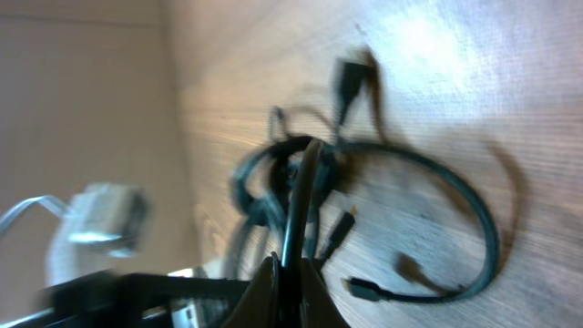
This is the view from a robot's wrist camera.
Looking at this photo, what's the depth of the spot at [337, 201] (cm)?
~25.0cm.
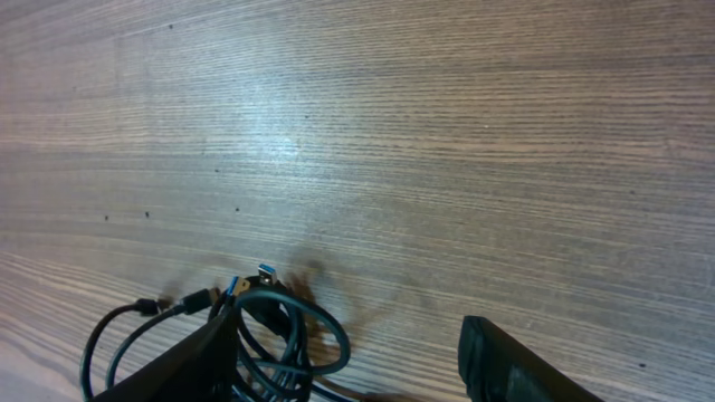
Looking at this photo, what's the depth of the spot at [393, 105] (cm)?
~23.2cm.
